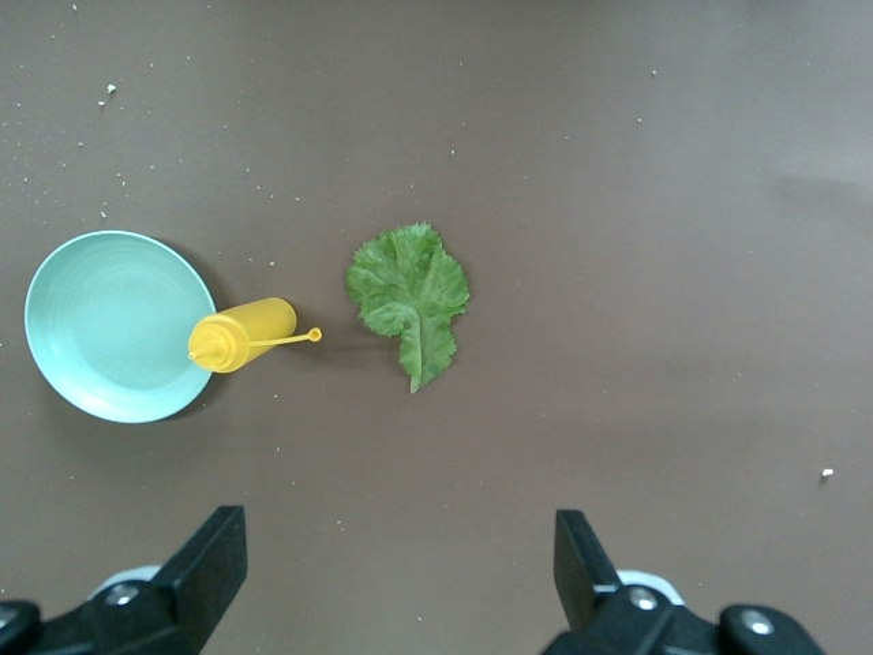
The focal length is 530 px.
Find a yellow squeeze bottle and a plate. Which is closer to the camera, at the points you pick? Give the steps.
Yellow squeeze bottle: at (235, 335), depth ≈ 40.9 cm
Plate: at (116, 303), depth ≈ 54.8 cm
Comparison: 40.9 < 54.8
Answer: yellow squeeze bottle
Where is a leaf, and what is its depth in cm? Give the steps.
Position in the image: (407, 287)
Opposite edges: (373, 239), (453, 354)
Size in pixels = √((453 - 373)² + (354 - 239)²) = 140 px
Actual size ≈ 14.3 cm
Depth = focal length · actual size / size in pixels = 530 · 14.3 / 140 = 54.1 cm
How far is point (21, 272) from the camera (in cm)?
54.7
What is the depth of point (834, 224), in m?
0.531
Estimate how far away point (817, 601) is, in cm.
60.4
